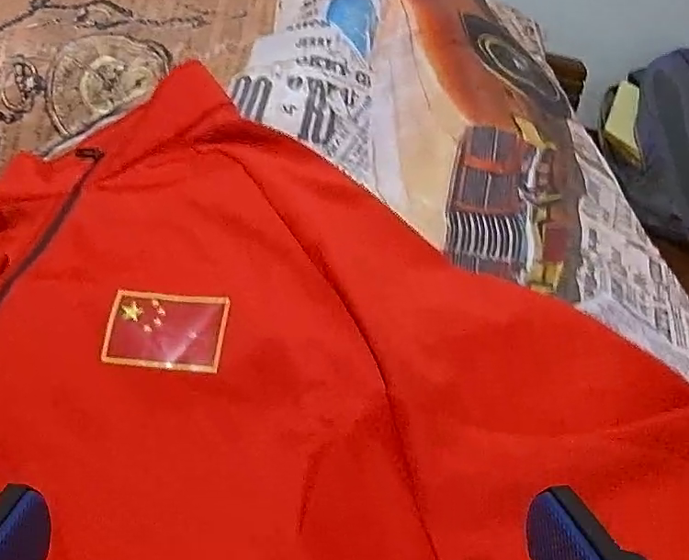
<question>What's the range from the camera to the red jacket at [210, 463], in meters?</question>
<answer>0.203 meters</answer>
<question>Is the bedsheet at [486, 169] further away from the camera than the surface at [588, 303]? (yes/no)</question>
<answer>yes</answer>
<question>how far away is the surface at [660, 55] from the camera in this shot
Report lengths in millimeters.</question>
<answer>1154 millimeters</answer>
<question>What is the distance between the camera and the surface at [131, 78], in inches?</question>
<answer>19.7 inches</answer>
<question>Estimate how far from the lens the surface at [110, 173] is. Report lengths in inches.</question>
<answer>14.3 inches</answer>
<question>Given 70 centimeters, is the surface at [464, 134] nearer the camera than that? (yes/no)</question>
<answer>yes</answer>
